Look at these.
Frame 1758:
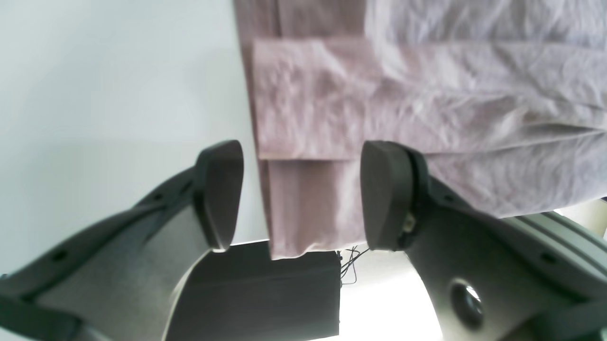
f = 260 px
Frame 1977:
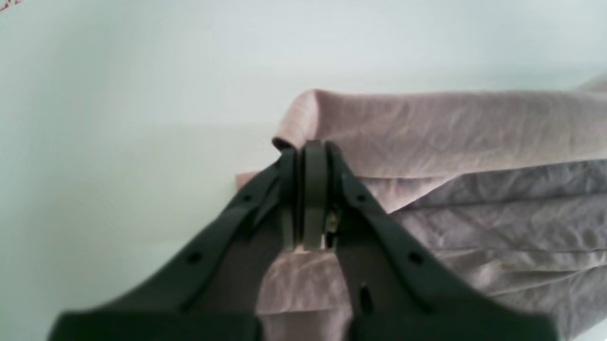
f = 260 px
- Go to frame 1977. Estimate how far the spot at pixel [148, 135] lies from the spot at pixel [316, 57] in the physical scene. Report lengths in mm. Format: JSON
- {"result_mm": 131}
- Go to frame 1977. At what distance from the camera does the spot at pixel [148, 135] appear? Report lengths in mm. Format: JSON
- {"result_mm": 183}
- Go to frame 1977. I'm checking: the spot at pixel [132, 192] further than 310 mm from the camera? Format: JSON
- {"result": false}
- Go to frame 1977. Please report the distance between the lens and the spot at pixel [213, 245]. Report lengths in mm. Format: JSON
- {"result_mm": 65}
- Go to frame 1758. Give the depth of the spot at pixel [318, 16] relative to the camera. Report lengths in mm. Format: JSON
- {"result_mm": 141}
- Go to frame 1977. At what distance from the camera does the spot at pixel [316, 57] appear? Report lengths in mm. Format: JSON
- {"result_mm": 181}
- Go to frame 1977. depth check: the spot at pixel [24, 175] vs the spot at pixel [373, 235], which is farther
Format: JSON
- {"result": "spot at pixel [24, 175]"}
